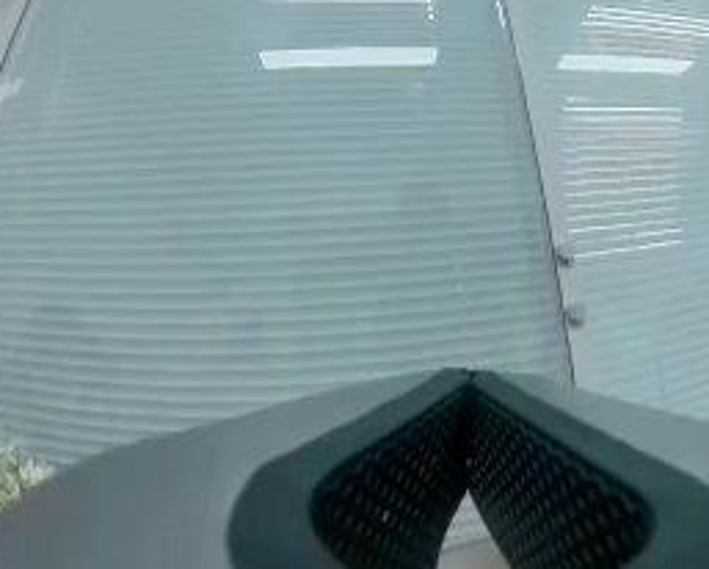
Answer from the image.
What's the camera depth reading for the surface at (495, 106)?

Around 25.9 inches.

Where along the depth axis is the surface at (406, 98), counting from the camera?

Around 26.5 inches.

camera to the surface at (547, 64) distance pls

Around 25.9 inches.

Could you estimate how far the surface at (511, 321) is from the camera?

Around 24.4 inches.

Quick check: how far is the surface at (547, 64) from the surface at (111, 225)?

Around 33.3 inches.

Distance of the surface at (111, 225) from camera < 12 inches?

No.

